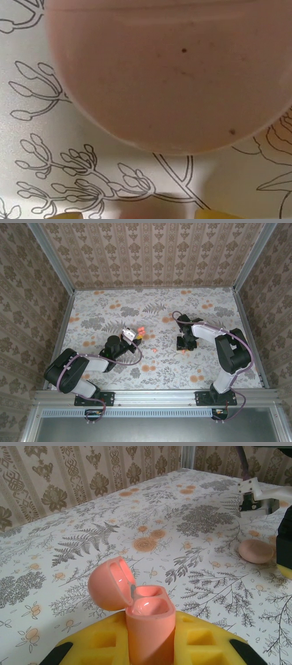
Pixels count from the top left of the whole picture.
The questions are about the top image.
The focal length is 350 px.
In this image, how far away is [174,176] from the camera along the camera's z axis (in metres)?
0.094

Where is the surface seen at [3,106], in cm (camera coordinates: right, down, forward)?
(-3.6, -0.1, 8.6)

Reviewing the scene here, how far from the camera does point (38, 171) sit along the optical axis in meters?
0.095

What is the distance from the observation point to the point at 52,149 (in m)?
0.092

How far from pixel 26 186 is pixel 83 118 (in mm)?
30

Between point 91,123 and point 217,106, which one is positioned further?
point 91,123

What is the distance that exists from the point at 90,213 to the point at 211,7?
0.072 metres

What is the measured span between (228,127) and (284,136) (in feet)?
0.100

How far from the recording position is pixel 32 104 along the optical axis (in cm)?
8.5

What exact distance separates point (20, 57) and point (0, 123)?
20 millimetres

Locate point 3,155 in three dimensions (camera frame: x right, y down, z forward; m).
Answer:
(-0.039, 0.013, 0.094)

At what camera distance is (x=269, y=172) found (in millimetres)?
91

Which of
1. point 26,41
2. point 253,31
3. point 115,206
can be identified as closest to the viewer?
point 253,31

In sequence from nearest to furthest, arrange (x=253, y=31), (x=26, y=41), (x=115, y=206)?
(x=253, y=31)
(x=26, y=41)
(x=115, y=206)

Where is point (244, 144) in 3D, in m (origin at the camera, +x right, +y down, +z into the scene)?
(0.024, 0.009, 0.088)

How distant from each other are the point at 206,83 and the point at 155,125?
13mm

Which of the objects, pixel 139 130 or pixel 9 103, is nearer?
pixel 139 130

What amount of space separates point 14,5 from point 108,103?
0.033 m

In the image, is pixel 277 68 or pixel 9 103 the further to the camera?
pixel 9 103

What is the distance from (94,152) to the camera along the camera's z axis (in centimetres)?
9.1

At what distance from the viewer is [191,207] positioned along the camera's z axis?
0.322 feet

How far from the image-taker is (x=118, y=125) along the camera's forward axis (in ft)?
0.213

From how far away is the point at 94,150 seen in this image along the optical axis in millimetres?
91
